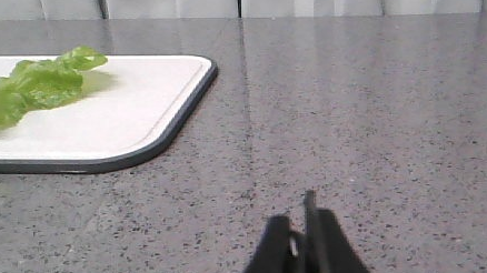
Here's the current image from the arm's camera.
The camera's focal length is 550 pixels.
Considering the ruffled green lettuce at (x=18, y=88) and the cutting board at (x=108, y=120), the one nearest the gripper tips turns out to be the cutting board.
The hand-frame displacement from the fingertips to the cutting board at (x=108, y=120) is 14.7 cm left, 8.8 cm down and 29.3 cm forward.
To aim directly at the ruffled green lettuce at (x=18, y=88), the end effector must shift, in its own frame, down.
